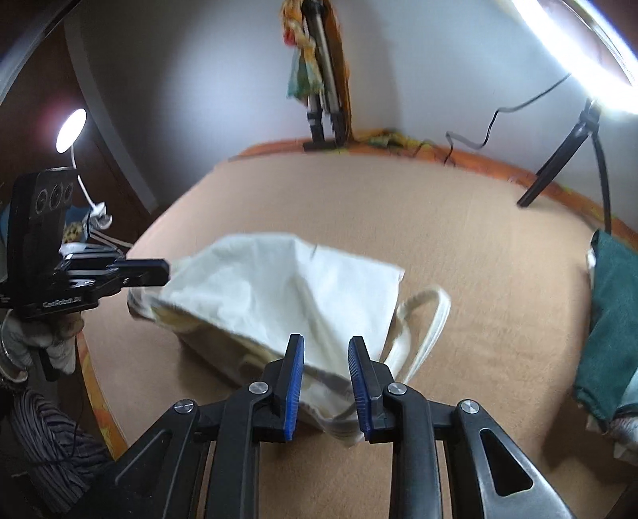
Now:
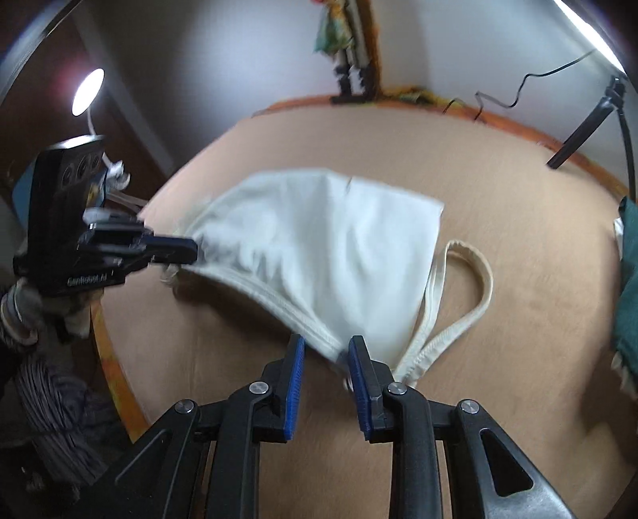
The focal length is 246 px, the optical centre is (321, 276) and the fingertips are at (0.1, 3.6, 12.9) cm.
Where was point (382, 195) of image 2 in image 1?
[344, 262]
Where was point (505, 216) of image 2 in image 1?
[470, 267]
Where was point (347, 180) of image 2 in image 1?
[312, 247]
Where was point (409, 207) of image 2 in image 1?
[369, 274]
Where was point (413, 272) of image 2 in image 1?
[371, 341]
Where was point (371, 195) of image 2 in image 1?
[334, 263]
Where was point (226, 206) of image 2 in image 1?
[202, 268]
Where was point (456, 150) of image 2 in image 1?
[423, 200]
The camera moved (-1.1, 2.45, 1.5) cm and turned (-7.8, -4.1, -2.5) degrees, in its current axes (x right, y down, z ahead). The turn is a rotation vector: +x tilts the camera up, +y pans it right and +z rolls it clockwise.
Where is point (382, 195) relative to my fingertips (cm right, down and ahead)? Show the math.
Same point in image 1: (344, 262)
Lens distortion: too large to triangulate
Depth by eye ≈ 17.6 cm
Right of the camera ≈ 4.7 cm
Down from the camera ≈ -6.2 cm
From the fingertips = (right, down, depth) - fingertips = (4.7, -6.2, 17.6) - (0.1, 3.6, 12.9) = (4.6, -9.8, 4.7) cm
If I closed now, would that point be between the fingertips? no
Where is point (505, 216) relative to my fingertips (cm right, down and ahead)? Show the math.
Same point in image 1: (470, 267)
Lens distortion: too large to triangulate
Depth by eye ≈ 16.2 cm
Right of the camera ≈ 15.8 cm
Down from the camera ≈ -5.1 cm
From the fingertips = (right, down, depth) - fingertips = (15.8, -5.1, 16.2) - (0.1, 3.6, 12.9) = (15.7, -8.7, 3.3) cm
If I closed now, would that point be between the fingertips? no
